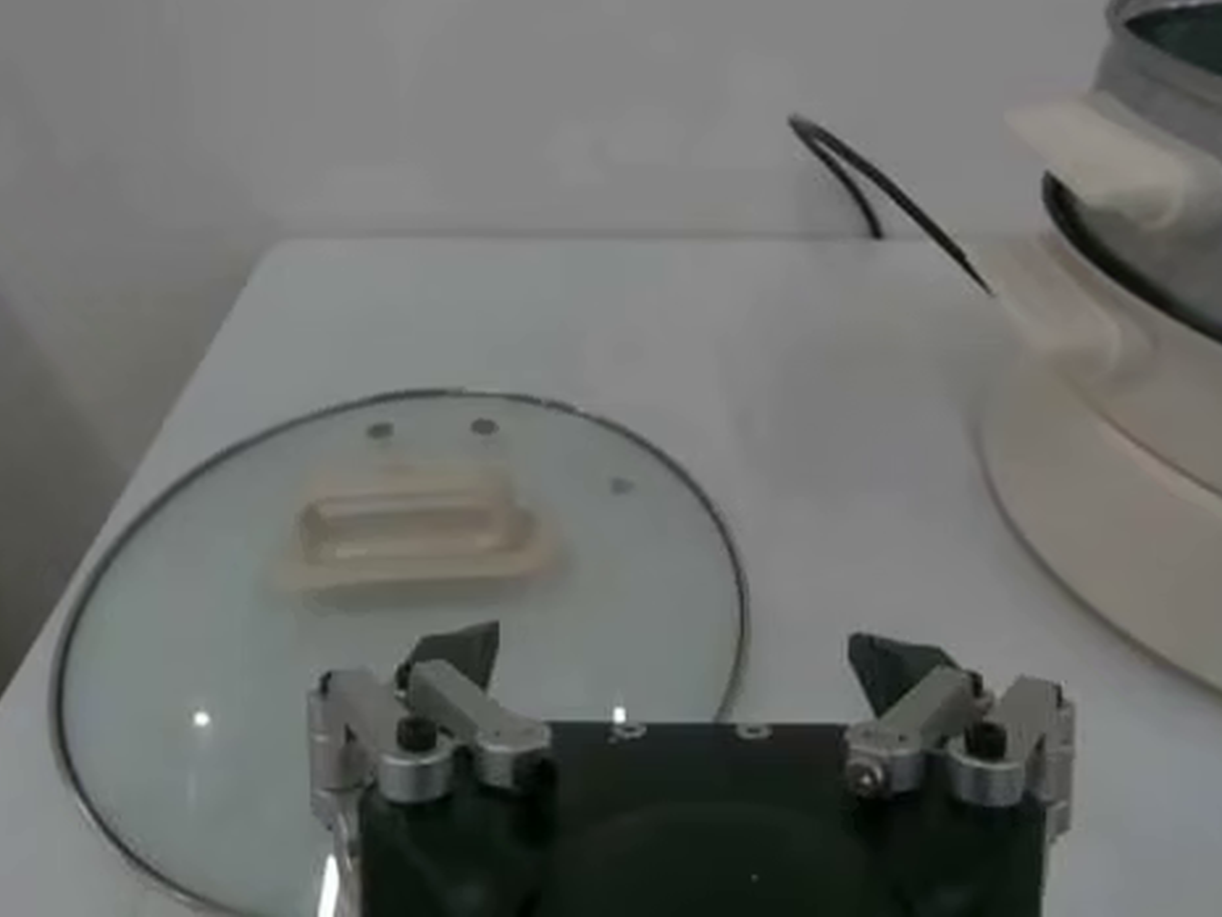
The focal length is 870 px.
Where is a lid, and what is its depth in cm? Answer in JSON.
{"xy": [424, 513], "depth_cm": 35.4}
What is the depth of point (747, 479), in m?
0.450
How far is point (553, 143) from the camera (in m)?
0.604
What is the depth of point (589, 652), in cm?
35.4
